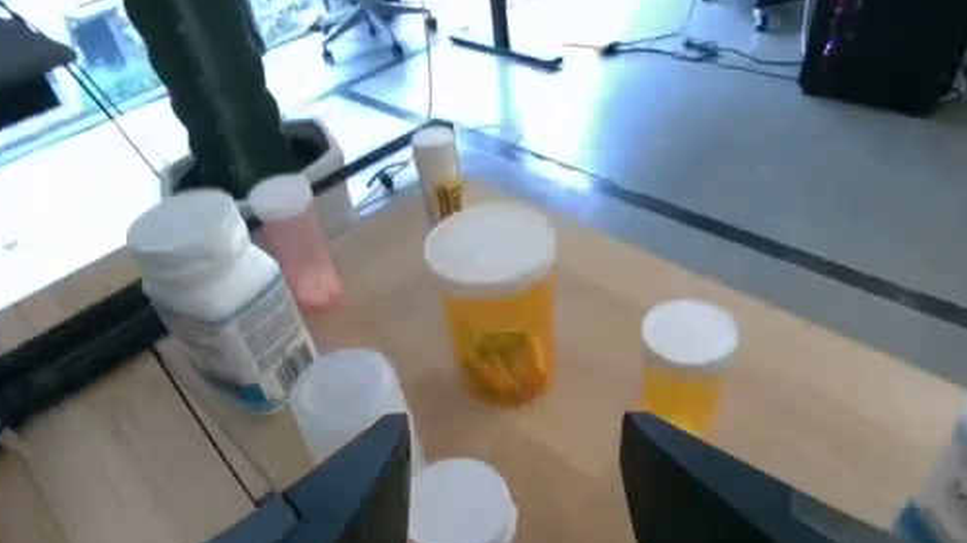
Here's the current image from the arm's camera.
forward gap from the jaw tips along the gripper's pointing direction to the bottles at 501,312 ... 4.1 inches
